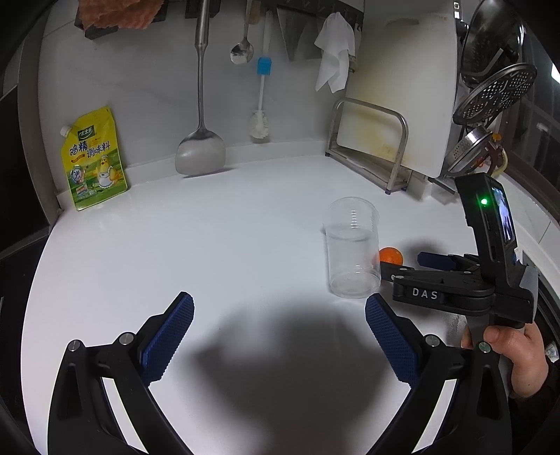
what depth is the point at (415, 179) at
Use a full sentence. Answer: From where the picture was taken, the point at (415, 179) is about 40.5cm away.
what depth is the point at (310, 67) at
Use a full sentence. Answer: From where the picture was taken, the point at (310, 67) is about 36.9cm away.
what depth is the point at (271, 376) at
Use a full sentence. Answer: From where the picture was taken, the point at (271, 376) is about 14.3cm away.
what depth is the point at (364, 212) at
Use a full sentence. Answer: From where the picture was taken, the point at (364, 212) is about 21.5cm away.
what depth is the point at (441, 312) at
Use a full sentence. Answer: From where the picture was taken, the point at (441, 312) is about 18.9cm away.
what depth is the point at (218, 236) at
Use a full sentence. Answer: From where the picture was taken, the point at (218, 236) is about 26.3cm away.
